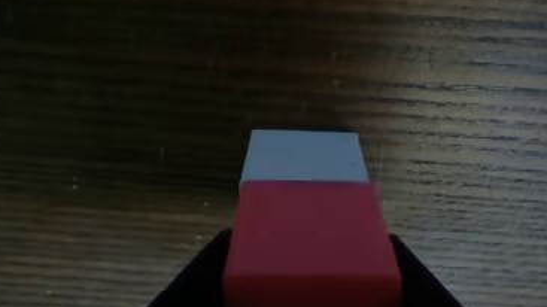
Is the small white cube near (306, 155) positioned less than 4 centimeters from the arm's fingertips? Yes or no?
yes

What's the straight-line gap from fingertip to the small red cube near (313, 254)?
2.5 centimeters

